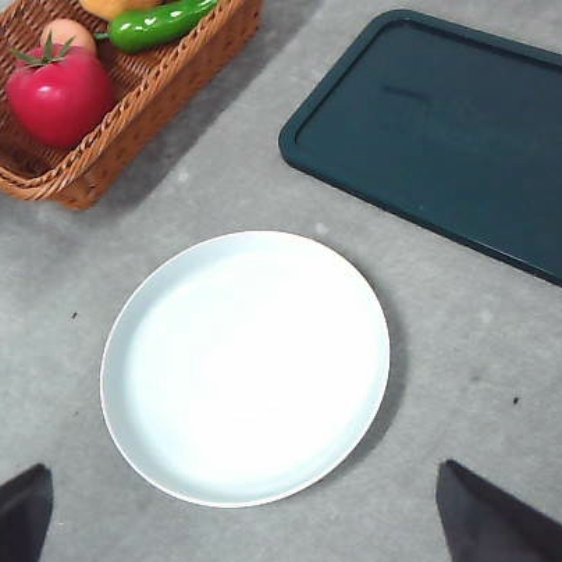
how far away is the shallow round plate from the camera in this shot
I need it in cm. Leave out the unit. 40.3
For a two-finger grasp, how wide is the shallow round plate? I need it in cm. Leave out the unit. 18.5
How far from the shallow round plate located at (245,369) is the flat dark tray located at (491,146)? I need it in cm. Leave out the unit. 22.7
